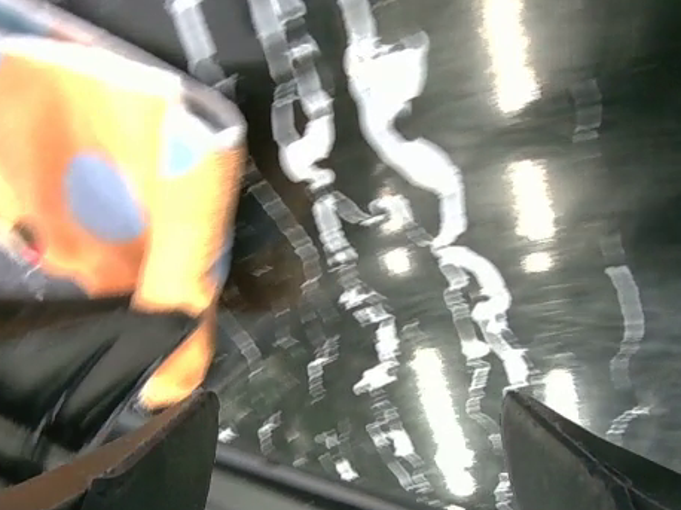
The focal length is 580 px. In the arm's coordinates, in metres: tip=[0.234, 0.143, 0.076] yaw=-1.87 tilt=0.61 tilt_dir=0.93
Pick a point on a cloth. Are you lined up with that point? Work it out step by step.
Cloth: at (58, 150)
Going straight down, the gripper lands at: (472, 272)
Gap right in the image ≈ -0.190 m
Gap up in the image ≈ 0.011 m
Image right, in the arm's axes = (cos(yaw), sin(yaw)) = (cos(-1.87), sin(-1.87)) = (-0.295, -0.956)
Image up, in the arm's axes = (-sin(yaw), cos(yaw)) = (0.956, -0.295)
Move = gap right × image right + gap up × image up = -0.190 × (-0.295, -0.956) + 0.011 × (0.956, -0.295) = (0.067, 0.178) m
New position = tip + move = (0.234, 0.143) + (0.067, 0.178) = (0.301, 0.321) m
Distance to move = √(0.067² + 0.178²) = 0.190 m
Lined up (within 0.02 m)? 0.190 ≥ 0.02, so no
